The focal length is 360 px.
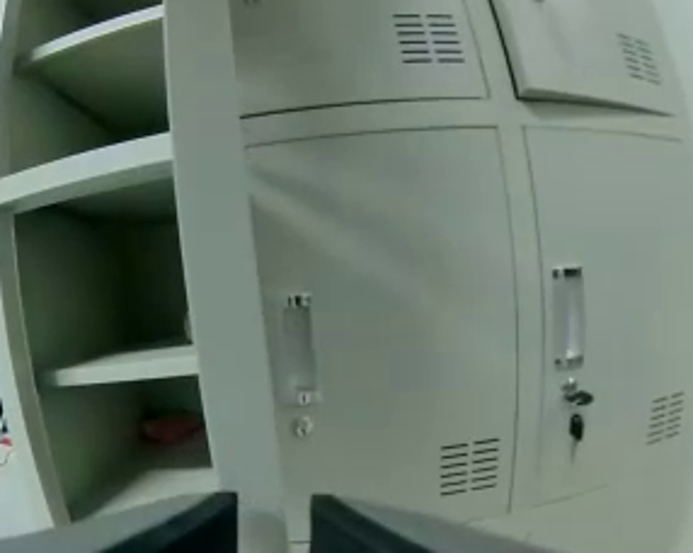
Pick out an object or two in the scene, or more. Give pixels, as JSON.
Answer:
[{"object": "locker door", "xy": [195, 175]}]

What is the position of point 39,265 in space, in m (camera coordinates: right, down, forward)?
(-0.412, -0.023, 0.390)

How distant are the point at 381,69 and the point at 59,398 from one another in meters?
0.572

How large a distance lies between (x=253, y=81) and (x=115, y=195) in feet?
0.820

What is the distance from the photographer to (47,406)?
1.174 ft

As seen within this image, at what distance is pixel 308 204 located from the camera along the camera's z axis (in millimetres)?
344

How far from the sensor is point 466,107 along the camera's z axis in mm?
364

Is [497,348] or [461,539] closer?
[461,539]

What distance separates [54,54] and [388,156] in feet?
1.547

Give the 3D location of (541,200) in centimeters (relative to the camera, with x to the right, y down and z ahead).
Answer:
(20.6, -8.1, 37.4)

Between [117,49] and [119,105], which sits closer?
[117,49]

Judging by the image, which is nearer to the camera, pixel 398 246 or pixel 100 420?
pixel 398 246

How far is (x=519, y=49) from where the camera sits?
0.366 m

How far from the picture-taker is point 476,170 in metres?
0.365

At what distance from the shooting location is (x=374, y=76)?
1.157 feet

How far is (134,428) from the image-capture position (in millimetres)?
608

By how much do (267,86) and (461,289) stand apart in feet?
0.907

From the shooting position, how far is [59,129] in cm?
44.7
